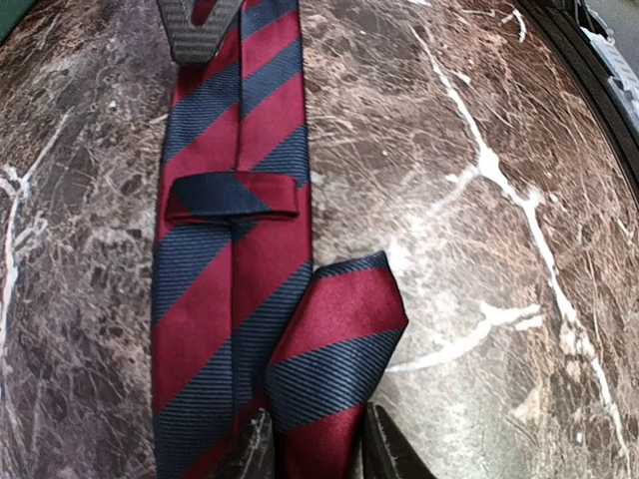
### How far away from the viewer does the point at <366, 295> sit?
9.9 centimeters

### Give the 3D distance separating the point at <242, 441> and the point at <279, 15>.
19.0 centimeters

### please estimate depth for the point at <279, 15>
15.7 centimeters

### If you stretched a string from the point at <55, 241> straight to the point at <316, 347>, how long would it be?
11.2 centimeters

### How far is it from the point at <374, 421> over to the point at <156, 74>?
17.4 centimeters

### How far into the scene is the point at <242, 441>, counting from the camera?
7.1 centimeters

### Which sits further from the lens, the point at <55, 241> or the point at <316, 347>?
the point at <55, 241>

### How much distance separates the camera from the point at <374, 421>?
7.8 centimeters

